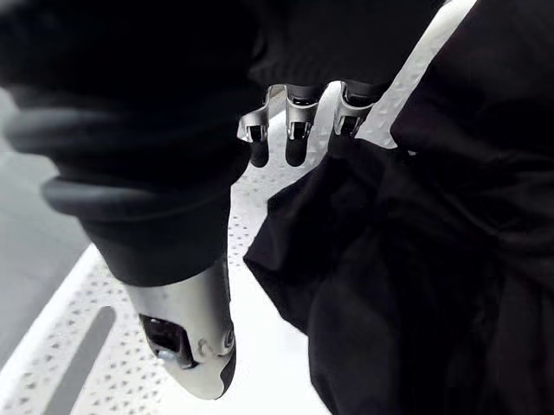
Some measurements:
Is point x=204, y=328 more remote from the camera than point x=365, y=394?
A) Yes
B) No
B

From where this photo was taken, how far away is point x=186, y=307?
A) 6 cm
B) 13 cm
A

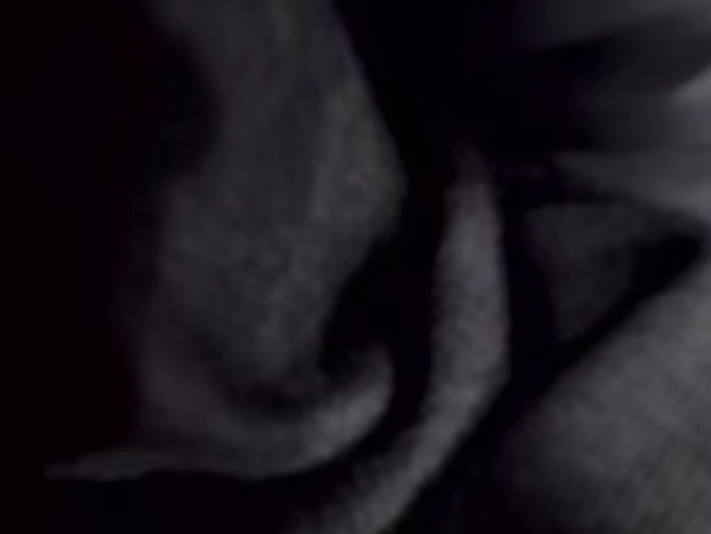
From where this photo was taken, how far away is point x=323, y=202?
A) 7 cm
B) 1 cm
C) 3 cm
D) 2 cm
A

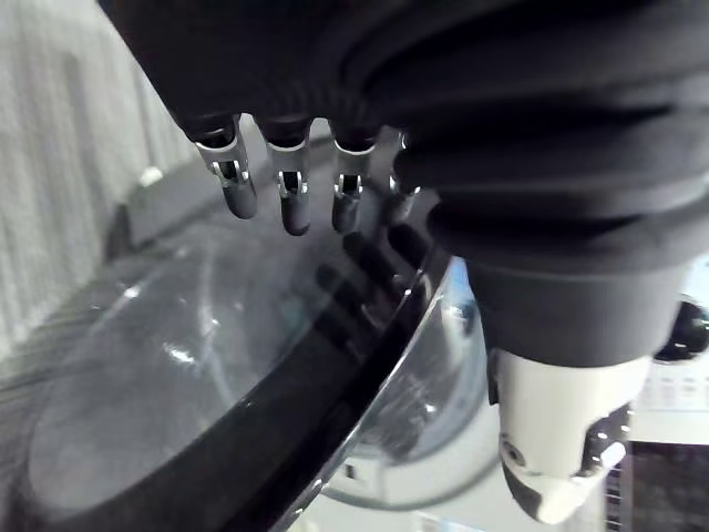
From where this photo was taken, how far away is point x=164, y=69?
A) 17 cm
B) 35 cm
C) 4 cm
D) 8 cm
D

